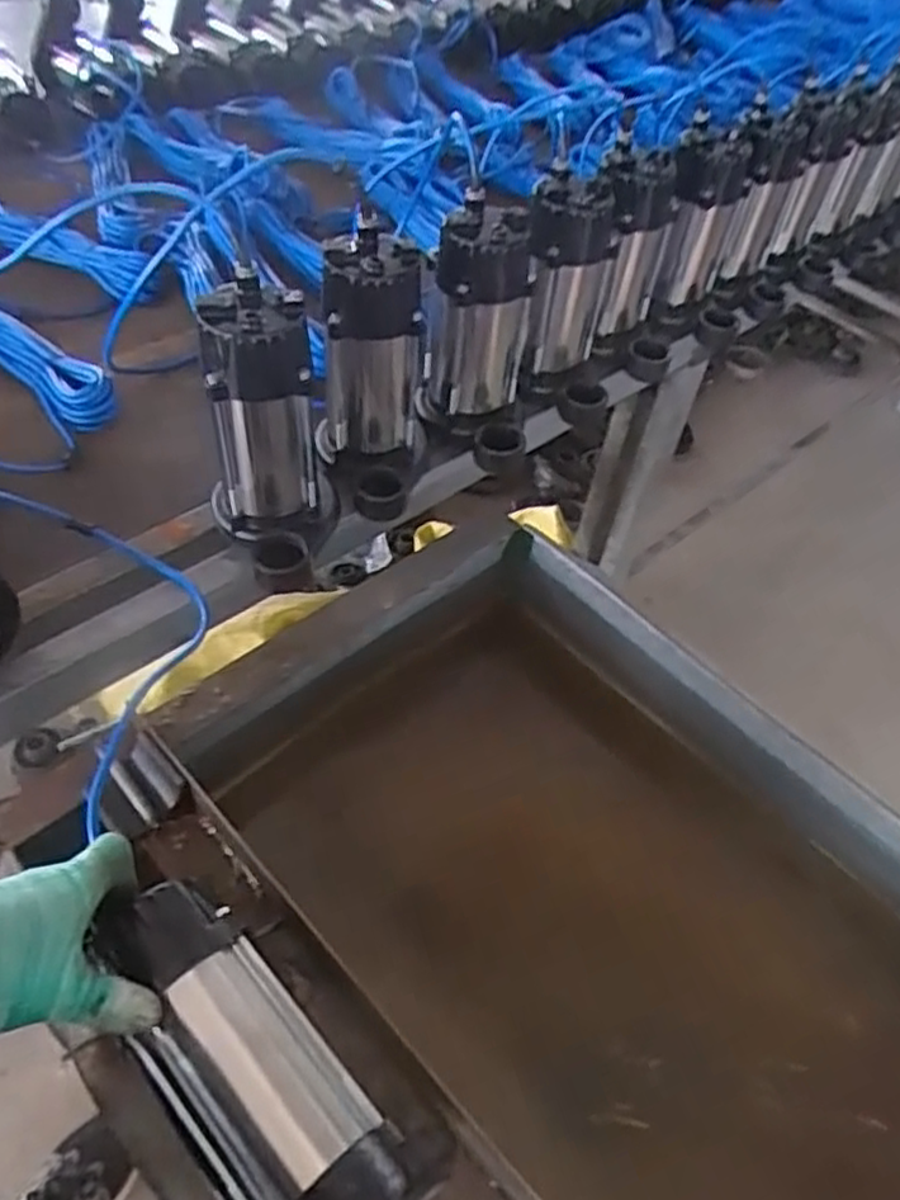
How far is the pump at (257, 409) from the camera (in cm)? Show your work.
Endpoints: (240, 265), (295, 590)
Physical span ≈ 28.9 cm
Apparent span = √((295 - 240)² + (590 - 265)²) = 330 px
Focal length ≈ 840 px
Distance = focal length × physical span / apparent span = 840 × 28.9 / 330 = 73.6 cm
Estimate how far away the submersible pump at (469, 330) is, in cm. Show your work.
Endpoints: (483, 189), (458, 439)
Physical span ≈ 26.0 cm
Apparent span = √((483 - 458)² + (439 - 189)²) = 251 px
Distance = focal length × physical span / apparent span = 840 × 26.0 / 251 = 87.0 cm
